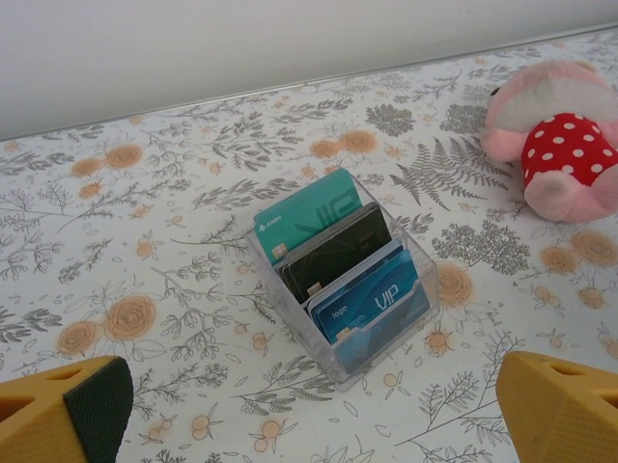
Guess how far the spot at pixel (497, 237) is from the lens. Report lengths in cm. Reply in plain English.
Along the camera's viewing axis, the spot at pixel (497, 237) is 34.9 centimeters out.
Guess how far the spot at pixel (82, 245) is from the lens. Report lengths in cm. Reply in plain English.
Along the camera's viewing axis, the spot at pixel (82, 245) is 34.9 centimeters out.
Guess how far the spot at pixel (22, 317) is from the lens. Report lengths in cm. Reply in plain English.
Along the camera's viewing axis, the spot at pixel (22, 317) is 30.5 centimeters out.
Guess how far the spot at pixel (487, 356) is from the lens. Report lengths in cm. Reply in plain English.
Along the camera's viewing axis, the spot at pixel (487, 356) is 28.2 centimeters out.
Guess how far the spot at pixel (359, 263) is from the lens. Report lengths in cm. Reply in plain English.
Along the camera's viewing axis, the spot at pixel (359, 263) is 26.8 centimeters out.
Guess how far the spot at pixel (347, 61) is from the lens. Report lengths in cm. Reply in plain English.
Along the camera's viewing axis, the spot at pixel (347, 61) is 57.3 centimeters out.
what is distance of the spot at pixel (25, 265) to the camera
Report lengths in cm. Reply in plain English.
The spot at pixel (25, 265) appears at a camera distance of 33.6 centimeters.
